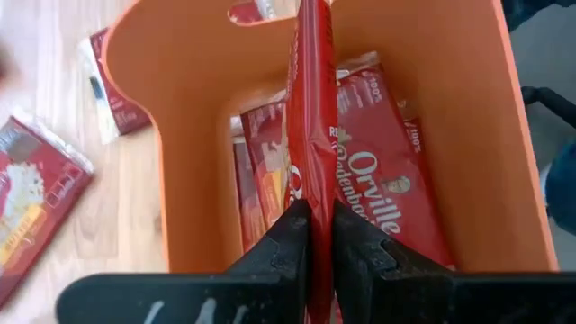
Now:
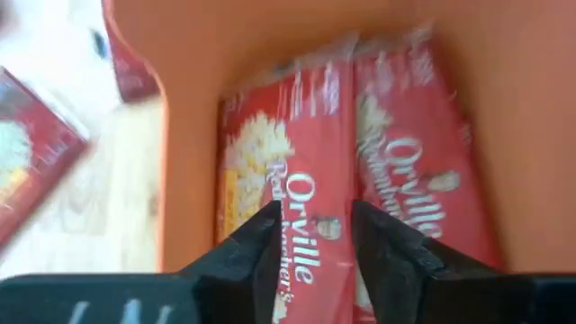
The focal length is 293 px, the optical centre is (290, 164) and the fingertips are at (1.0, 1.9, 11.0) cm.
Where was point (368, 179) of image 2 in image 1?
[339, 187]
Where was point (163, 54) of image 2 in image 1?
[152, 96]
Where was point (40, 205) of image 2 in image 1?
[56, 237]
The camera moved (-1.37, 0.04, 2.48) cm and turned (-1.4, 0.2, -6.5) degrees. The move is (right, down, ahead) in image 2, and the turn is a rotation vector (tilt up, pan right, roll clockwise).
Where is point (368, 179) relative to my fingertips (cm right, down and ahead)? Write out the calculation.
Same point in image 1: (339, 187)
Lens distortion: small
Without the rotation = (339, 187) rotated by (1.4, -0.2, 6.5) degrees = (335, 185)
Disparity in x = 335 - 368 = -33 px
Pixels from centre = 335 - 290 = 45 px
Depth = (focal length × move right - pixels from centre × move ahead) / disparity = (293 × (-1.37) - 45 × 2.48) / (-33) = (-401.41 - 111.6) / (-33) = -513.01 / (-33) = 15.5 cm
Right of the camera = (x - centre x) × depth / focal length = (368 - 290) × 15.5 / 293 = 4.1 cm
Down from the camera = (y - centre y) × depth / focal length = (179 - 164) × 15.5 / 293 = 0.8 cm
From the fingertips = (right, down, depth) - fingertips = (4.1, 0.8, 15.5) - (1.0, 1.9, 11.0) = (3.1, -1.1, 4.5) cm
Between the fingers? no
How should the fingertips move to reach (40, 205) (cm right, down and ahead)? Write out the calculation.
Same point in image 1: (56, 237)
Lens distortion: small
Without the rotation = (56, 237) rotated by (1.4, -0.2, 6.5) degrees = (49, 203)
Disparity in x = 49 - 40 = 9 px, too small to triangulate
Depth by eye ≈ 24.6 cm
Right of the camera ≈ -21.3 cm
Down from the camera ≈ 3.5 cm
From the fingertips = (right, down, depth) - fingertips = (-21.3, 3.5, 24.6) - (1.0, 1.9, 11.0) = (-22.3, 1.6, 13.6) cm
Between the fingers? no
